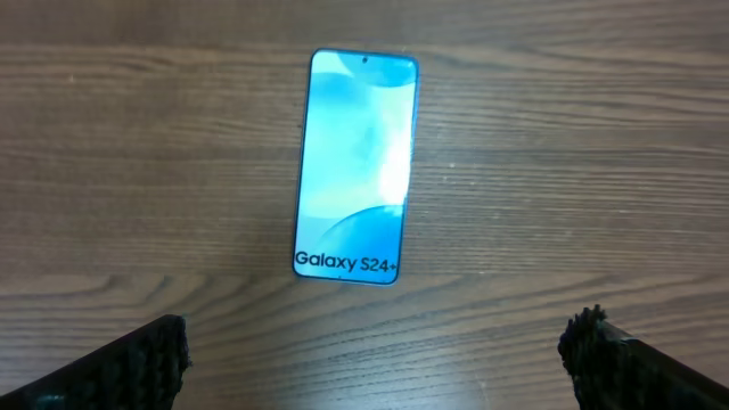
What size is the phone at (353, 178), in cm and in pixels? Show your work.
Physical size: about 15.7 cm
Opposite edges: (343, 281), (366, 53)
Size in the image = sqrt((366 - 343)^2 + (281 - 53)^2) = 229 px
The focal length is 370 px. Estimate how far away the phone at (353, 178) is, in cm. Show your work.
Depth = focal length * physical size / size in the image = 370 * 15.7 / 229 = 25.4 cm
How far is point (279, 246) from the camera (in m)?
0.27
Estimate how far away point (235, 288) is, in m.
0.27
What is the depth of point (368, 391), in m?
0.27
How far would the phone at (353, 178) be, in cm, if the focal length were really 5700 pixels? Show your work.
Depth = focal length * physical size / size in the image = 5700 * 15.7 / 229 = 390.8 cm
